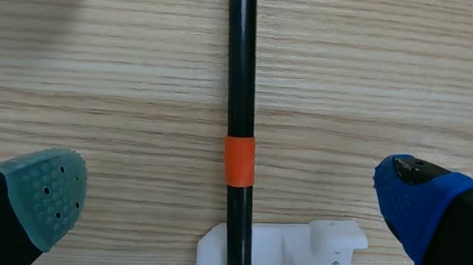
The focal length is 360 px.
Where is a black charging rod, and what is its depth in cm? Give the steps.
Location: (241, 58)
Opposite edges: (224, 143), (254, 144)
Size in pixels = √((254 − 224)² + (144 − 143)²) = 30 px
True size ≈ 1.3 cm
Depth = focal length × true size ÷ size in pixels = 360 × 1.3 ÷ 30 = 15.6 cm
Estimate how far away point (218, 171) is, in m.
0.185
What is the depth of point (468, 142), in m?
0.197
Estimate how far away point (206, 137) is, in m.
0.179
